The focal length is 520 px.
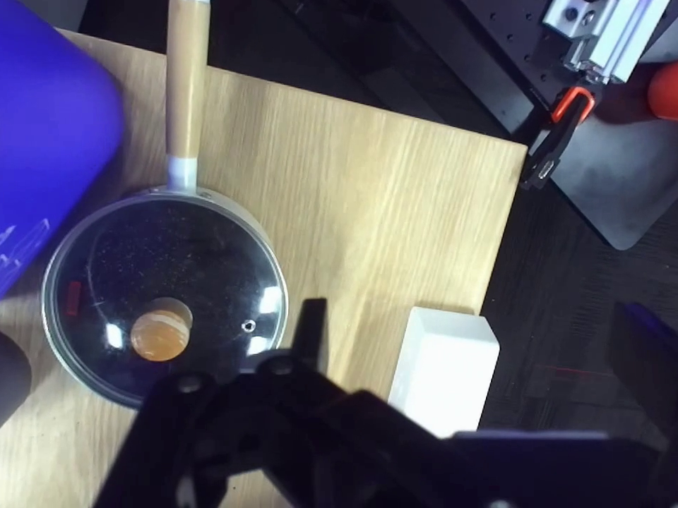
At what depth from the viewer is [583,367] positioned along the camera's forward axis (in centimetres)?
143.9

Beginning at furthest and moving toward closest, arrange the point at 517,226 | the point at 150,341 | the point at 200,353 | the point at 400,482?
the point at 517,226, the point at 200,353, the point at 150,341, the point at 400,482

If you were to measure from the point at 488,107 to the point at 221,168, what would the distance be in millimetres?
255

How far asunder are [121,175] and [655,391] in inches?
16.11

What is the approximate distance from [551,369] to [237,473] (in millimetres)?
1475

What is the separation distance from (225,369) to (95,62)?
0.810 feet

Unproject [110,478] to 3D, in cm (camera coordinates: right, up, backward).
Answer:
(-3.6, -3.6, -8.5)

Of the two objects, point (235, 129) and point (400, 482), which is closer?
point (400, 482)

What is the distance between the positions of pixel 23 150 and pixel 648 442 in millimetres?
1824

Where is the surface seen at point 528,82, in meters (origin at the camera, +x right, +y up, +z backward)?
(0.180, 0.164, -0.482)

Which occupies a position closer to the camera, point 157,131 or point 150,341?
point 150,341

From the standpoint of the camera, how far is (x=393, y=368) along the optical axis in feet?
1.71

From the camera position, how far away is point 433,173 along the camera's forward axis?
0.47 metres

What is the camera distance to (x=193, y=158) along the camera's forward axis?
14.67 inches

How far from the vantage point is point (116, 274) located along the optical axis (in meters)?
0.38

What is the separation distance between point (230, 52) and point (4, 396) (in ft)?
2.93

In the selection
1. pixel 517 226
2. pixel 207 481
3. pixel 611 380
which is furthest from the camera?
pixel 611 380

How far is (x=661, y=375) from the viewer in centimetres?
12.7

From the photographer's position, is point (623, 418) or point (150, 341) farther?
point (623, 418)

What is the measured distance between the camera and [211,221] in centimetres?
38.0

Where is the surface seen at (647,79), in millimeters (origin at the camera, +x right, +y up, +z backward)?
(314, 178, -508)

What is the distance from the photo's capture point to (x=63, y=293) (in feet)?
1.26

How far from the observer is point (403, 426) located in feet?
0.29
